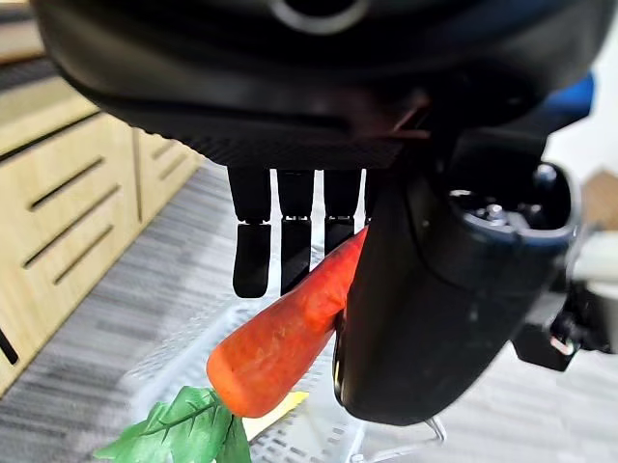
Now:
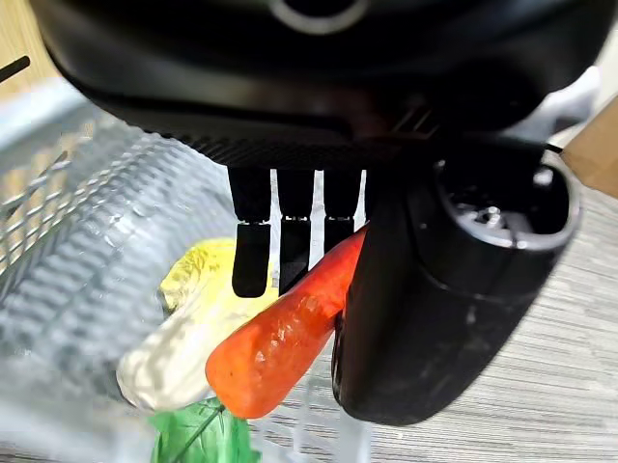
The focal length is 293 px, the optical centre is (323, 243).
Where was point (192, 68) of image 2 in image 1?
on the gripper
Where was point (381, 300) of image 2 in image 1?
on the gripper
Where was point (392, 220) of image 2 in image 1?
on the gripper
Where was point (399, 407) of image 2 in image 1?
on the gripper
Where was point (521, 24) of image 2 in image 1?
on the gripper
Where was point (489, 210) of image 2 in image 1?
on the gripper
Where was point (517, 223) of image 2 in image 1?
on the gripper
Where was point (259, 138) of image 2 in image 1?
on the gripper
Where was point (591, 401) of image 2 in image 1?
out of view
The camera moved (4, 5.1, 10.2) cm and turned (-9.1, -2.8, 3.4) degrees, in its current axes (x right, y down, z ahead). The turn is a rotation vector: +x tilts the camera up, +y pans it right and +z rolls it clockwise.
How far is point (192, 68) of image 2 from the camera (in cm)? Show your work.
Same point in image 1: it moves with the camera, so can't triangulate
Depth ≈ 4.6 cm
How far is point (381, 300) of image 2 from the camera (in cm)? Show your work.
Same point in image 1: it moves with the camera, so can't triangulate
Depth ≈ 6.6 cm
